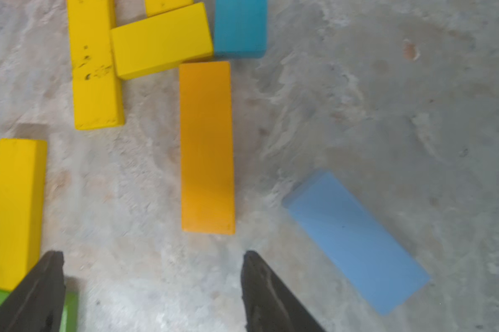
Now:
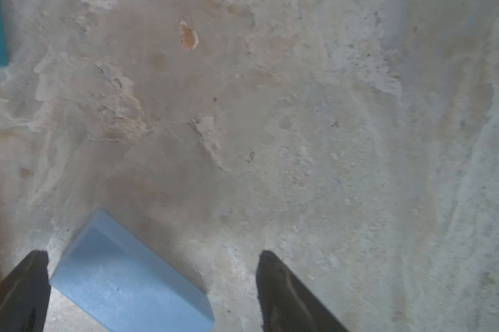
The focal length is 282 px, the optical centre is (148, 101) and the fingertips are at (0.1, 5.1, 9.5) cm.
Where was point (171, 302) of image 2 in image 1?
[394, 254]
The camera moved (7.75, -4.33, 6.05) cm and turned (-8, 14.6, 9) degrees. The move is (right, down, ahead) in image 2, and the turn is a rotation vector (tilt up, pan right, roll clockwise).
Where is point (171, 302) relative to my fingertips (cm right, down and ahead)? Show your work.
In image 1: (394, 254)
Lens distortion: small
Without the rotation = (394, 254) rotated by (8, -14.6, -9) degrees = (294, 160)
Disparity in y = 160 - 302 = -142 px
Pixels from centre = 160 - 101 = 59 px
Depth = (focal length × move down - pixels from centre × move ahead) / disparity = (282 × (-4.33) - 59 × 6.05) / (-142) = (-1221.06 - 356.95) / (-142) = -1578.01 / (-142) = 11.1 cm
Right of the camera ≈ 0.9 cm
Down from the camera ≈ 7.4 cm
From the fingertips = (right, down, depth) - fingertips = (0.9, 7.4, 11.1) - (0.1, 5.1, 9.5) = (0.8, 2.3, 1.6) cm
Between the fingers? no
